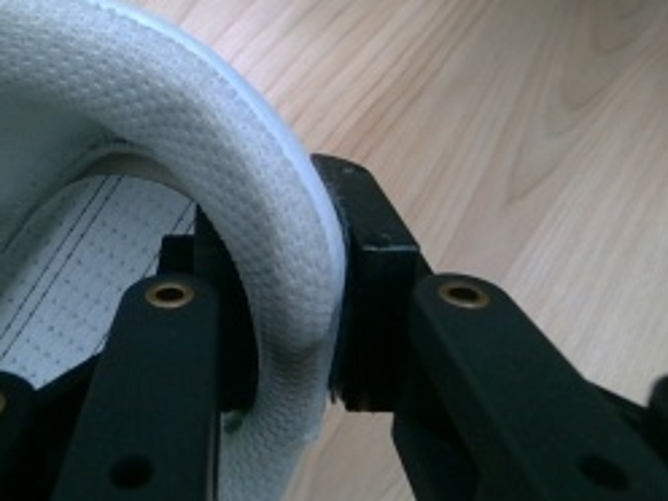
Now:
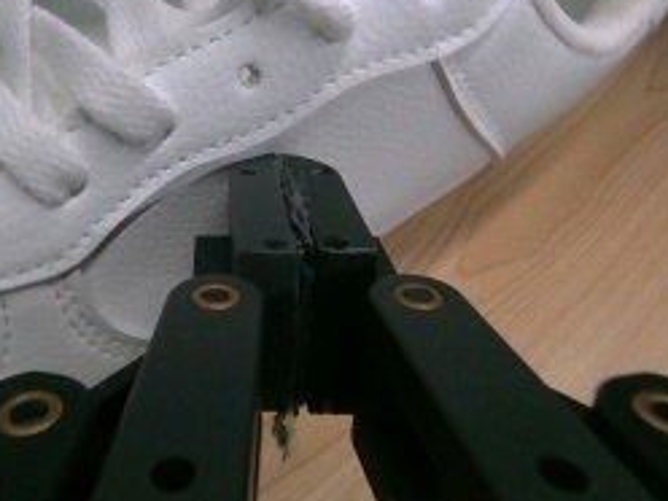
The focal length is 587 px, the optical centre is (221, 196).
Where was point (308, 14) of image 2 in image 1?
out of view
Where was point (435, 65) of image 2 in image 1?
out of view
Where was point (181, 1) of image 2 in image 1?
out of view
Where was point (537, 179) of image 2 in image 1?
hidden
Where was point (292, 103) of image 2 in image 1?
out of view
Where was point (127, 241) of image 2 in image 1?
out of view
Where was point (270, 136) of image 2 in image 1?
out of view
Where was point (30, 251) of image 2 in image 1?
out of view
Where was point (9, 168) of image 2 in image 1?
out of view
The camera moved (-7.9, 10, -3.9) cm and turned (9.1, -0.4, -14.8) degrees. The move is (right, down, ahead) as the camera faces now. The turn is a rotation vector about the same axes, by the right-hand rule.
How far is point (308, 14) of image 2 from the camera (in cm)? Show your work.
Same point in image 1: out of view, so can't triangulate
Depth ~ 9.9 cm
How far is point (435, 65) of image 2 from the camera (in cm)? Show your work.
Same point in image 1: out of view, so can't triangulate
Depth ~ 10.7 cm
